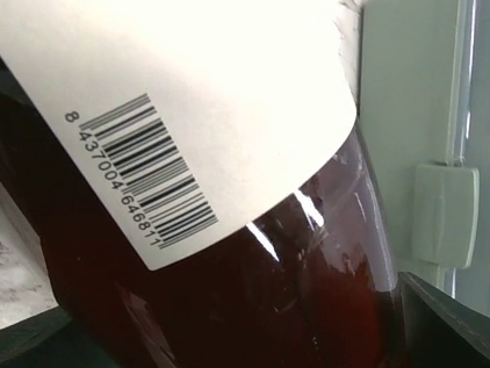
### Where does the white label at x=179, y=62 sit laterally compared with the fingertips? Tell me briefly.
Approximately 0.8 centimetres left.

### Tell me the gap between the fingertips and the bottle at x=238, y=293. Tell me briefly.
My estimate: 7.3 centimetres.

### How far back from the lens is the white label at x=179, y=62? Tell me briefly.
About 6.0 centimetres.

